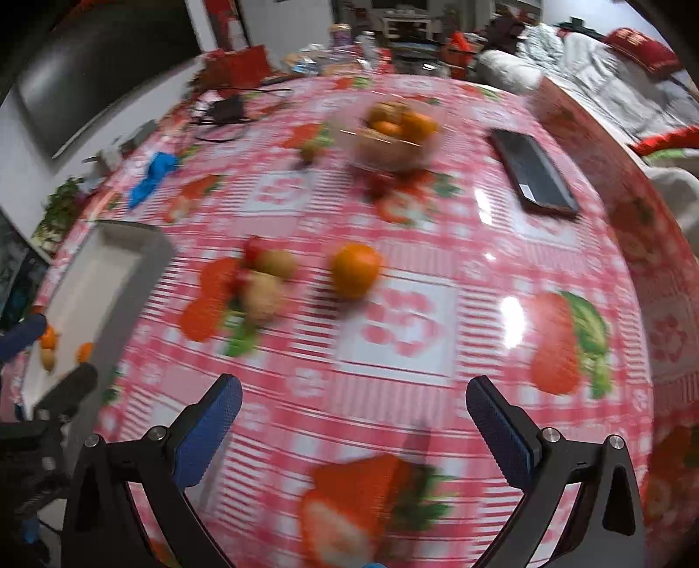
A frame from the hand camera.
Is the large orange located at (355, 267) skinnier than 0.5 inches?
A) Yes
B) No

B

In the frame, which way do you look from the blue cloth located at (164, 162) to find the large orange located at (355, 267): down or up?
A) up
B) down

B

Relative to the blue cloth located at (164, 162), is the phone closer to or farther from the camera?
A) farther
B) closer

B

